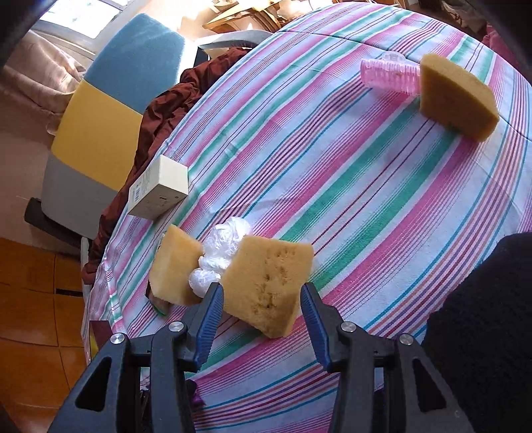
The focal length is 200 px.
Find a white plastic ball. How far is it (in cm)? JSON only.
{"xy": [221, 253], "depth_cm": 18.0}
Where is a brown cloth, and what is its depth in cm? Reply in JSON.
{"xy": [166, 110], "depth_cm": 45.4}
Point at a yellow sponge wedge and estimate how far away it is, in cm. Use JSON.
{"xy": [269, 283], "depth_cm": 15.0}
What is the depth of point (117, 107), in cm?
58.1
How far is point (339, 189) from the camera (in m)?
0.159
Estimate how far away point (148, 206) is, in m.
0.271
